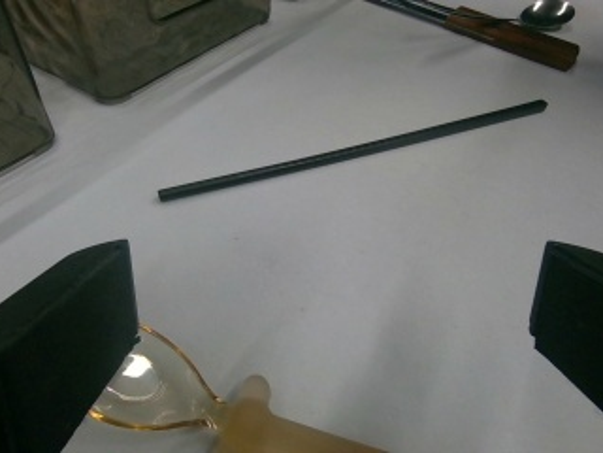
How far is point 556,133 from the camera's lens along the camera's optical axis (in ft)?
0.811

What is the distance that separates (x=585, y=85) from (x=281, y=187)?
0.817 ft

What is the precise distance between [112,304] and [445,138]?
0.204 m

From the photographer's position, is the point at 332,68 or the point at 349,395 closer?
the point at 349,395

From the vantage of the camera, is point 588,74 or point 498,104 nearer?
point 498,104

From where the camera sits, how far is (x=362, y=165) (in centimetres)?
20.7

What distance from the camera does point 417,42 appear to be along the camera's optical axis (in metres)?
0.305

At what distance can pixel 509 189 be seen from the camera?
0.684 feet

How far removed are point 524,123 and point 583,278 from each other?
8.28 inches

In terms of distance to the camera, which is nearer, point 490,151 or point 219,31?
point 490,151

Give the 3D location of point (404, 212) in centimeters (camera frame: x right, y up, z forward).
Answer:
(4.7, 0.6, 18.9)

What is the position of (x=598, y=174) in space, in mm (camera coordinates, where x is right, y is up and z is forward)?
(163, 29, 225)

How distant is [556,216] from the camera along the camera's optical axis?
0.200 metres

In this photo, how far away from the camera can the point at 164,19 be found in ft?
0.692

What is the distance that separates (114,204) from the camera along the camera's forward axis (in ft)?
0.557

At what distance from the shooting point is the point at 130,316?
79 mm

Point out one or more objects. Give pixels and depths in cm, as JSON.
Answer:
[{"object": "amber translucent spoon", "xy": [179, 401], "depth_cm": 12.3}, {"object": "wooden-handled metal spoon", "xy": [515, 29], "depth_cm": 31.3}]

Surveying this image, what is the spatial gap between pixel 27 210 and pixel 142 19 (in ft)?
0.352
